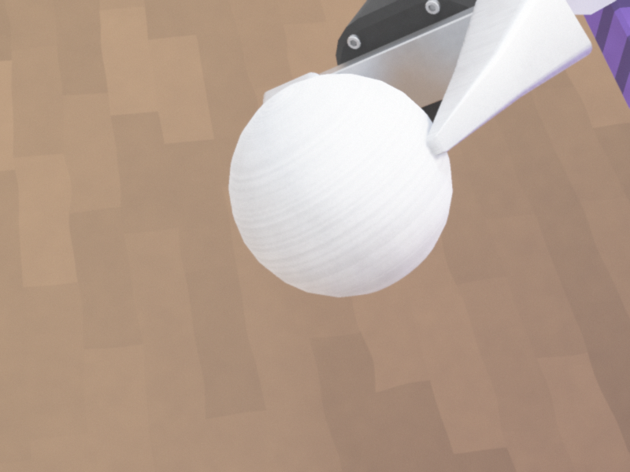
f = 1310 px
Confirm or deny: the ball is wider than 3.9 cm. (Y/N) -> Y.
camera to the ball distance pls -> The distance between the lens and the ball is 36.0 cm.
